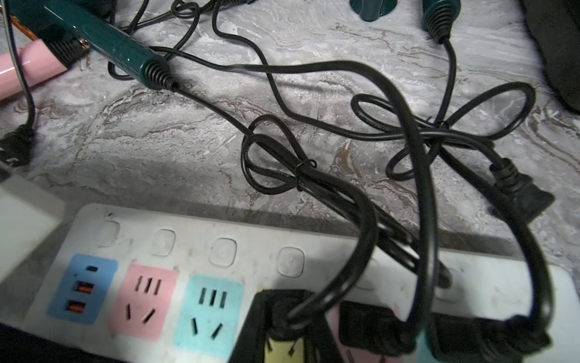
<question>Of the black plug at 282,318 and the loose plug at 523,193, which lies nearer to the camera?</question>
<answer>the black plug</answer>
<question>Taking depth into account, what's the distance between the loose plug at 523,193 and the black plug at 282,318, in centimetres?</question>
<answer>17.8 cm</answer>
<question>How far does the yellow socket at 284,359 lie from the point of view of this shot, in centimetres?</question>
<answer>9.5 cm</answer>
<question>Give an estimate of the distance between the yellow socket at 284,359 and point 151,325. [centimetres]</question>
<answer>8.0 cm</answer>
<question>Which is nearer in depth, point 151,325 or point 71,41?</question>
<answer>point 151,325</answer>
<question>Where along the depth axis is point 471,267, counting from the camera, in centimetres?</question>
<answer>12.2 cm</answer>
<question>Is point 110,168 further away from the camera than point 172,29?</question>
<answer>no</answer>
